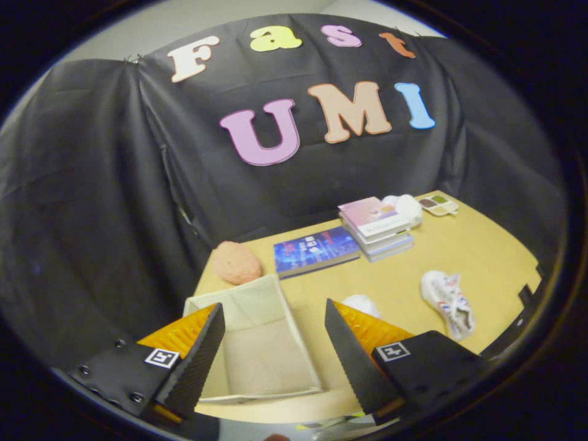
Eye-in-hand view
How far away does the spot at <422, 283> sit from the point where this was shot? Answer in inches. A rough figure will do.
Roughly 16 in.
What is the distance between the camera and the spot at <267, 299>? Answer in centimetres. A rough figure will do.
Somewhere near 39 cm.
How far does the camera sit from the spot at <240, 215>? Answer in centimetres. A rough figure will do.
Looks like 92 cm.
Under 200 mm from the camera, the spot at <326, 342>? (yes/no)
no
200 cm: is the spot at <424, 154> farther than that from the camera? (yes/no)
no
